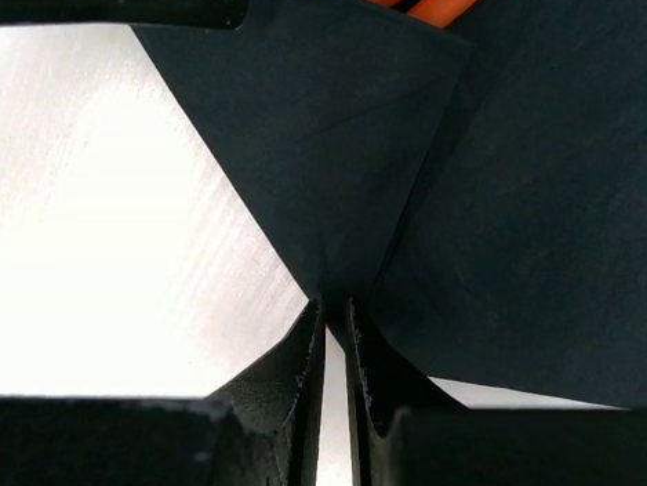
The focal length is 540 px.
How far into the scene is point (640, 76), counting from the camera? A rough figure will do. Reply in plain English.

About 12 cm.

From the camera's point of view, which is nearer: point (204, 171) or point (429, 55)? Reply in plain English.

That's point (429, 55).

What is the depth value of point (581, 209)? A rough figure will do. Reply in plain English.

Roughly 13 cm from the viewpoint.

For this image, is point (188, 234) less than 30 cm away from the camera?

Yes

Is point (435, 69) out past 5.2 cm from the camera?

Yes

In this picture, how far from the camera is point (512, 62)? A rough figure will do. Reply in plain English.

13 cm or so.

